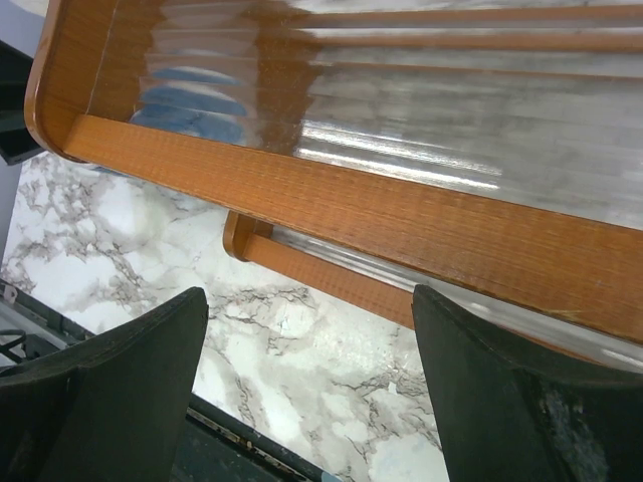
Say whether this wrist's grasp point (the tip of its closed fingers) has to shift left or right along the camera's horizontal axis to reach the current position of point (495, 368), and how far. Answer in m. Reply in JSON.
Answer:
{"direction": "right", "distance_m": 0.039}

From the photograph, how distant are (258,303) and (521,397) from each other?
26.6 centimetres

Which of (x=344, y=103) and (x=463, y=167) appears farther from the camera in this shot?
(x=344, y=103)

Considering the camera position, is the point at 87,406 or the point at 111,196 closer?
the point at 87,406

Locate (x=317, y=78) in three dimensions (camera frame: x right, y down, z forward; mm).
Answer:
(-5, -126, 302)

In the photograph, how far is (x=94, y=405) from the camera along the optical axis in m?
0.077

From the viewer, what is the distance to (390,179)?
0.096 metres

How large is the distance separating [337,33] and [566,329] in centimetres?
25.3

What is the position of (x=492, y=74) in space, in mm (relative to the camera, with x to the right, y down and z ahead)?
(103, -103, 239)

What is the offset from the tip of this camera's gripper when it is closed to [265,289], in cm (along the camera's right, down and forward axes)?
(-4.0, 1.7, 16.4)

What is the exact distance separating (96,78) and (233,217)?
12.4 centimetres

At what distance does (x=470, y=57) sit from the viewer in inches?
9.71

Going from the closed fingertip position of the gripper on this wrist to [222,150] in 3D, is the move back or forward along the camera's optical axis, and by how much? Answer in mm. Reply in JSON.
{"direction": "back", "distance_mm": 24}

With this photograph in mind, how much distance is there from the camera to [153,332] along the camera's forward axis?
0.103 metres

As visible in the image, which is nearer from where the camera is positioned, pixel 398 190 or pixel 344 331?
pixel 398 190

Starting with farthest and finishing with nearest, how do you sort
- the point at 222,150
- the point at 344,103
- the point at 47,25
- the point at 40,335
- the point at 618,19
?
the point at 40,335
the point at 344,103
the point at 618,19
the point at 47,25
the point at 222,150

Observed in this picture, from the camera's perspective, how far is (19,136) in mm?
281

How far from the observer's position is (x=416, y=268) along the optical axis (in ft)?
0.295

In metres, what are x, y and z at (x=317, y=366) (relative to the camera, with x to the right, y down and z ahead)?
(-0.004, 0.088, 0.282)

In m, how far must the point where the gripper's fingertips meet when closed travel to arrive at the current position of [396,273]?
0.118

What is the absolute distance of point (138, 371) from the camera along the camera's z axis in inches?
3.70

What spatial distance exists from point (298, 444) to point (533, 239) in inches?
10.22

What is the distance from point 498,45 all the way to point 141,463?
272 millimetres

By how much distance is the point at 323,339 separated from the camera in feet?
0.926

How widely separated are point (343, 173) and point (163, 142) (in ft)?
0.252

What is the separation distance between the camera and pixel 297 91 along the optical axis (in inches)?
11.75

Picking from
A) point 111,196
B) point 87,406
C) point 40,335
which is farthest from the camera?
point 40,335
